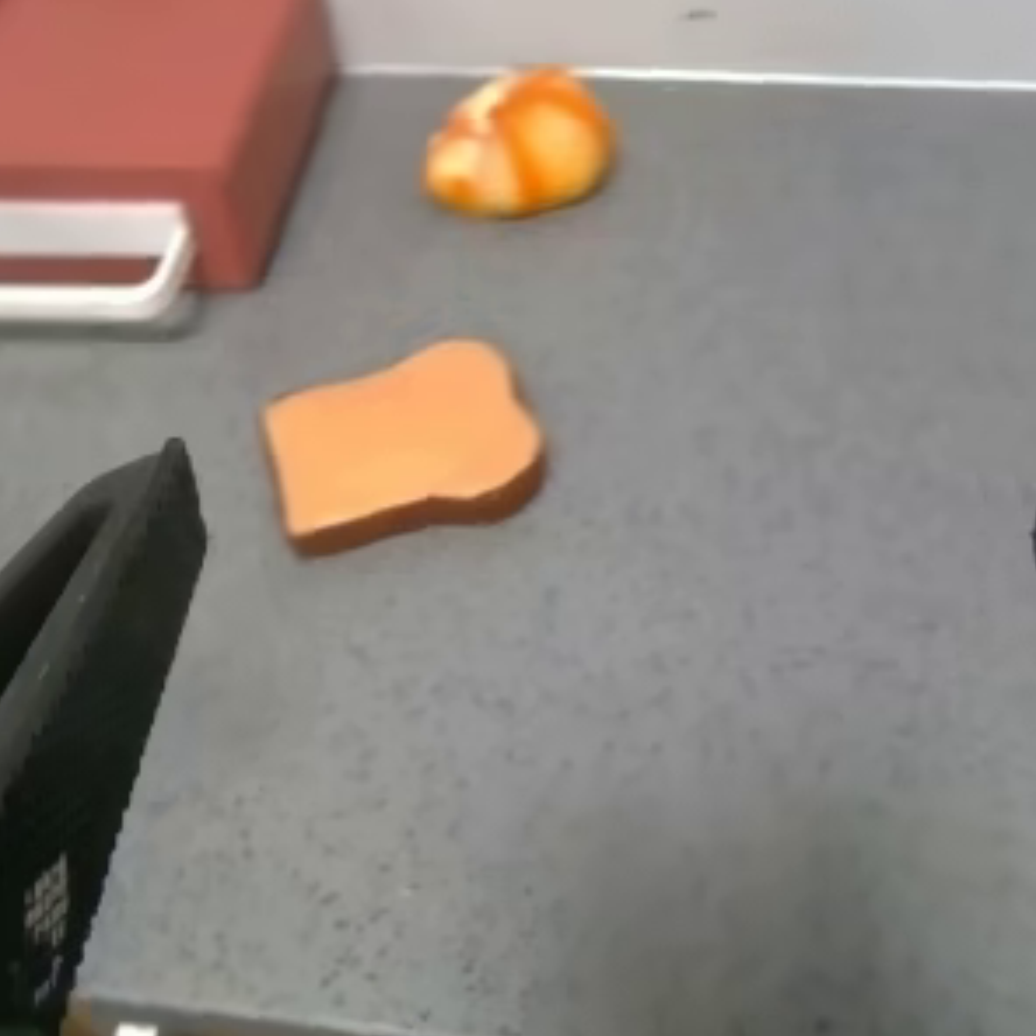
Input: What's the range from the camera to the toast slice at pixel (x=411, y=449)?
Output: 49.9 cm
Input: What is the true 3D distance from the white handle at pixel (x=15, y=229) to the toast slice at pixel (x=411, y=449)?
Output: 25.1 cm
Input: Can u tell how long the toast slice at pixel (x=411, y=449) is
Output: 11.7 cm
